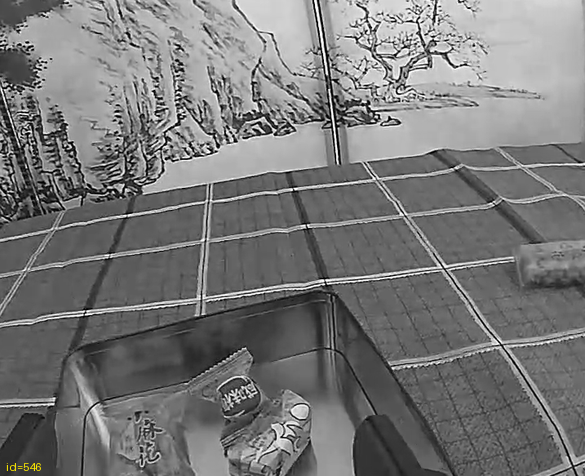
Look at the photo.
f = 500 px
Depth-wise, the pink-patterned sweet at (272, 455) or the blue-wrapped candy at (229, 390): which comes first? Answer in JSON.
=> {"answer": "pink-patterned sweet"}
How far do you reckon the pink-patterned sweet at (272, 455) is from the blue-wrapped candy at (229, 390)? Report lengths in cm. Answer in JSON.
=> {"answer_cm": 5.8}
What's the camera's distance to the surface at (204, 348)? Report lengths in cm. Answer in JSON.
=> {"answer_cm": 30.8}
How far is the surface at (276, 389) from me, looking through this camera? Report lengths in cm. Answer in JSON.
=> {"answer_cm": 30.9}
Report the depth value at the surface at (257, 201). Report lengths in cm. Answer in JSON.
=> {"answer_cm": 58.7}
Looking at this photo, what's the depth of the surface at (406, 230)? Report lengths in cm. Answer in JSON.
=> {"answer_cm": 48.6}
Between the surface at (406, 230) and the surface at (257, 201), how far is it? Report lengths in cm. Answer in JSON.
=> {"answer_cm": 18.6}
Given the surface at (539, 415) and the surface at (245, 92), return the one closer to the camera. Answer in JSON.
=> {"answer": "surface at (539, 415)"}
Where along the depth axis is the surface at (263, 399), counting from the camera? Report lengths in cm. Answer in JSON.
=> {"answer_cm": 27.3}
